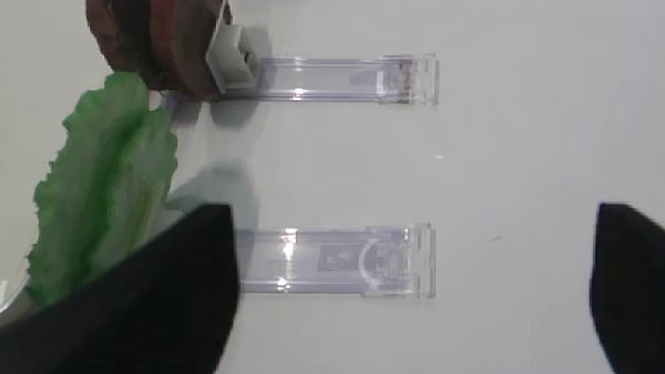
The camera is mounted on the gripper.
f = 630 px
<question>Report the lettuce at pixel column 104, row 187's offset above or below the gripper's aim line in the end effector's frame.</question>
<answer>2.2 in down</answer>
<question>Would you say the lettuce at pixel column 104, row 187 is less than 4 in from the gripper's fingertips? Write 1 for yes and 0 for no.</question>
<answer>0</answer>
